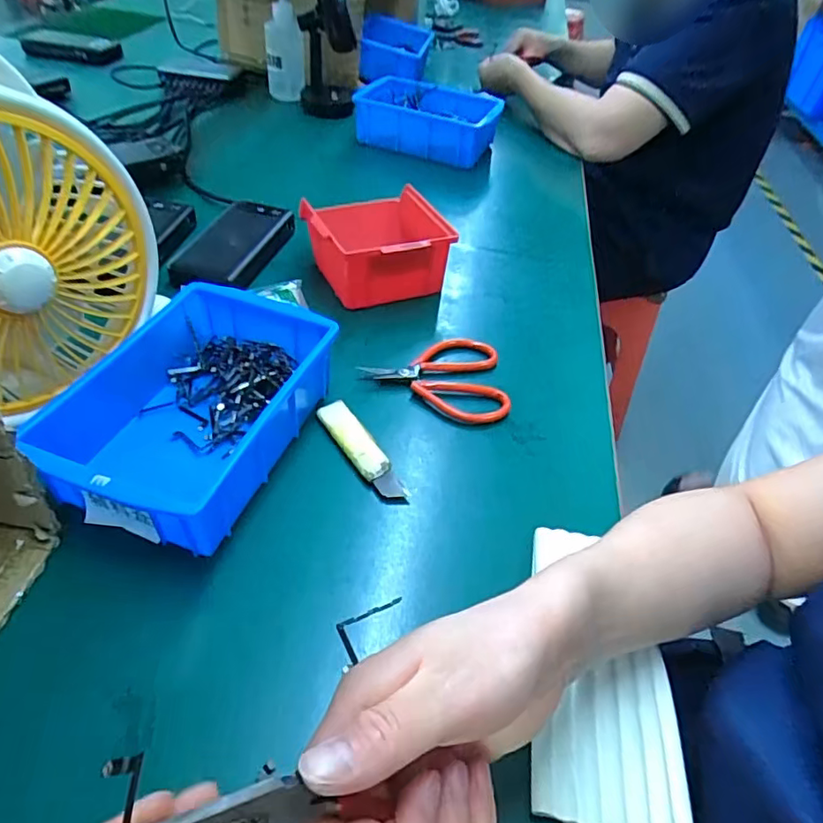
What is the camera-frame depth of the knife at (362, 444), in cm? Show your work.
Edge pixels: (329, 403), (405, 501)
True size parallel to the image plane ≈ 9.3 cm
Apparent size = √((405 - 329)² + (501 - 403)²) = 124 px
Focal length ≈ 570 px
Depth = focal length · true size / apparent size = 570 · 9.3 / 124 = 42.8 cm
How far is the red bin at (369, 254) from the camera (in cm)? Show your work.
Edge pixels: (309, 240), (458, 240)
True size parallel to the image plane ≈ 15.1 cm
Apparent size = 458 - 309 = 149 px
Depth = focal length · true size / apparent size = 570 · 15.1 / 149 = 57.8 cm
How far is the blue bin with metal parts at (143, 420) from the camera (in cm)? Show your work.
Edge pixels: (255, 294), (96, 524)
True size parallel to the image plane ≈ 20.1 cm
Apparent size = √((255 - 96)² + (524 - 294)²) = 280 px
Depth = focal length · true size / apparent size = 570 · 20.1 / 280 = 40.9 cm
